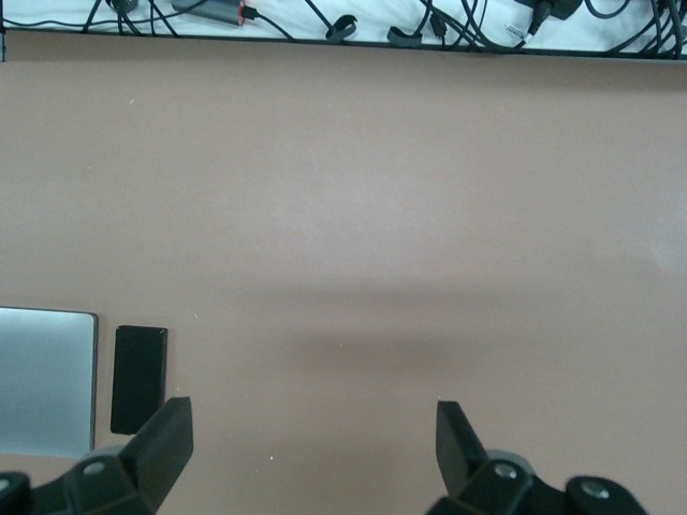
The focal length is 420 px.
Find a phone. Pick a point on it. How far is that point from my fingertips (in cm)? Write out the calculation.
Where the fingertips would meet: at (318, 410), depth ≈ 16.4 cm
Phone: at (139, 378), depth ≈ 59.9 cm
Forward = object depth − fingertip depth = 59.9 − 16.4 = 43.5 cm
Right of the fingertips ≈ -29.0 cm
Down from the fingertips ≈ 11.3 cm
Distance = √(forward² + right² + down²) = √(43.5² + (-29.0)² + 11.3²) = 53.5 cm
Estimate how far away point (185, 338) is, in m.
0.598
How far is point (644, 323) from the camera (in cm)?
58.2
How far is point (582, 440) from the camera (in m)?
0.590
